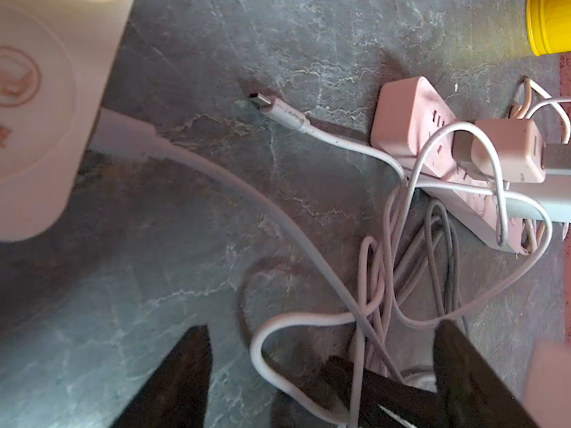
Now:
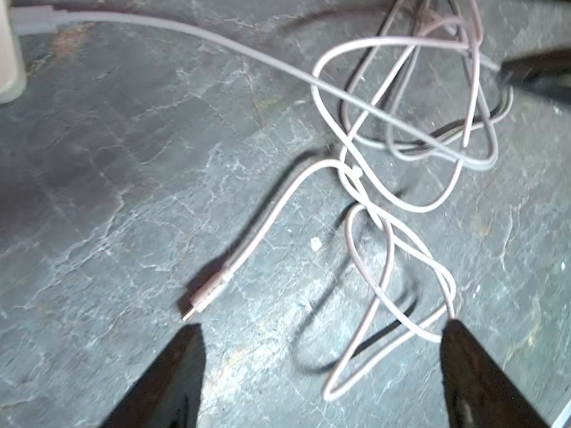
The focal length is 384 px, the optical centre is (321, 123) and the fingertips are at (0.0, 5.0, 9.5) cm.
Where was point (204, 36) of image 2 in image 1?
[270, 210]
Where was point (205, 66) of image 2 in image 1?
[256, 249]
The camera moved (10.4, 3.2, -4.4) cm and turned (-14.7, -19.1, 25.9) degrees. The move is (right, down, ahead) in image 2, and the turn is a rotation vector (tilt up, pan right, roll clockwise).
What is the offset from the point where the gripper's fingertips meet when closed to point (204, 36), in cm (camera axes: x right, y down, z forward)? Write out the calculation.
In image 1: (270, 210)
Lens distortion: small
Corrected for the turn = (270, 210) rotated by (14.7, 19.1, -25.9) degrees = (417, 98)
Parallax in x = 417 - 204 = 213 px
Pixels from centre = 417 - 321 = 96 px
Depth = (focal length * move right - pixels from centre * move ahead) / parallax = (384 * 10.4 - 96 * (-4.4)) / 213 = (3993.6 - (-422.4)) / 213 = 4416 / 213 = 20.7 cm
Right of the camera ≈ -6.3 cm
Down from the camera ≈ -4.4 cm
Offset = (right, down, depth) - fingertips = (-6.3, -4.4, 20.7) - (0.0, 5.0, 9.5) = (-6.3, -9.4, 11.2) cm
Would closing now pinch that exact spot? no
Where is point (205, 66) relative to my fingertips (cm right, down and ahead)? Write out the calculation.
In image 1: (256, 249)
Lens distortion: small
Corrected for the turn = (256, 249) rotated by (14.7, 19.1, -25.9) degrees = (420, 137)
Parallax in x = 420 - 205 = 215 px
Pixels from centre = 420 - 321 = 99 px
Depth = (focal length * move right - pixels from centre * move ahead) / parallax = (384 * 10.4 - 99 * (-4.4)) / 215 = (3993.6 - (-435.6)) / 215 = 4429.2 / 215 = 20.6 cm
Right of the camera ≈ -6.2 cm
Down from the camera ≈ -2.9 cm
Offset = (right, down, depth) - fingertips = (-6.2, -2.9, 20.6) - (0.0, 5.0, 9.5) = (-6.2, -7.9, 11.1) cm
Would closing now pinch that exact spot? no
